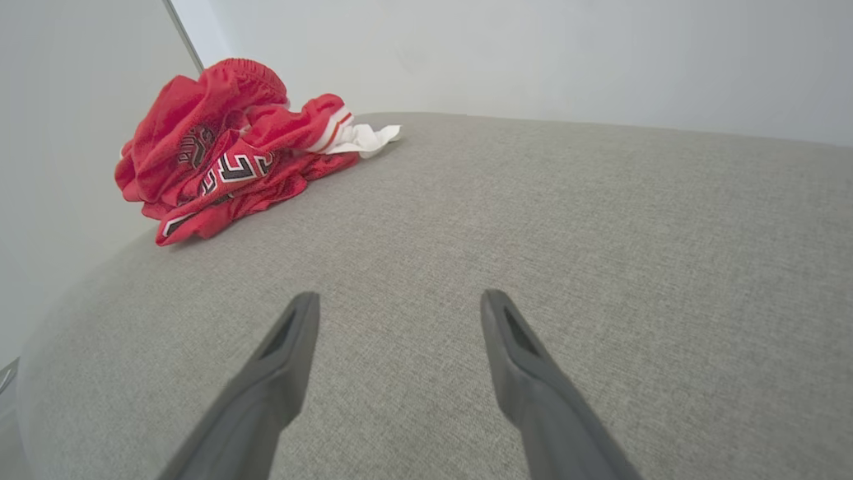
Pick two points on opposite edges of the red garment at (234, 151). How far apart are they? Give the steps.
Actual size ≈ 12.3 cm
Edge pixels: (199, 77), (263, 209)
Apparent size = √((263 − 199)² + (209 − 77)²) = 147 px
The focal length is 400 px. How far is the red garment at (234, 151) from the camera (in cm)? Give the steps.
Depth = focal length × actual size ÷ apparent size = 400 × 12.3 ÷ 147 = 33.5 cm
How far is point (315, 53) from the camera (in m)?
0.760
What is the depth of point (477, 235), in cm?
24.5
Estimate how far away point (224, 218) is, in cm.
34.8
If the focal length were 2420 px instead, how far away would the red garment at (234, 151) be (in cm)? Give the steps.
Depth = focal length × actual size ÷ apparent size = 2420 × 12.3 ÷ 147 = 202.5 cm
